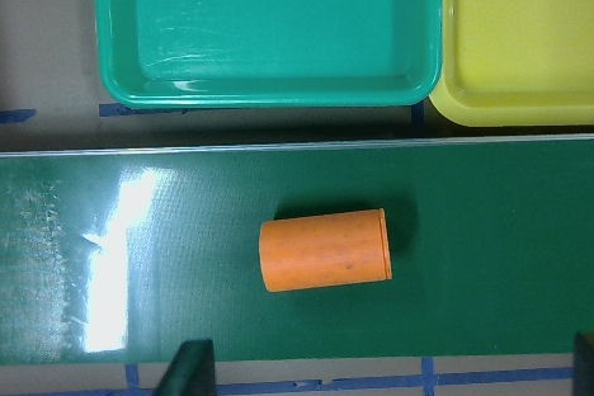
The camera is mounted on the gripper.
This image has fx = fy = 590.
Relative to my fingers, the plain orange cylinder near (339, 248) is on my left.
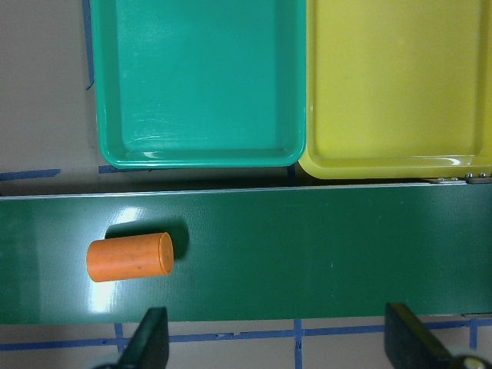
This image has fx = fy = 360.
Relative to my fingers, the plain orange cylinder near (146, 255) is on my left.
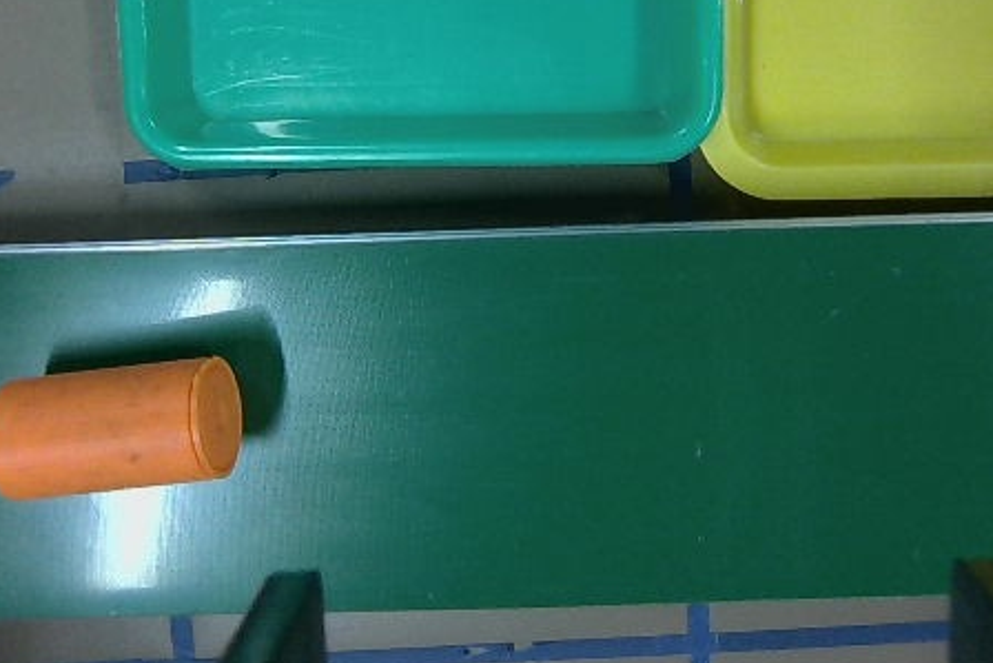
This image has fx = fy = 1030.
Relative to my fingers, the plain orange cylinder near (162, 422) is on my left.
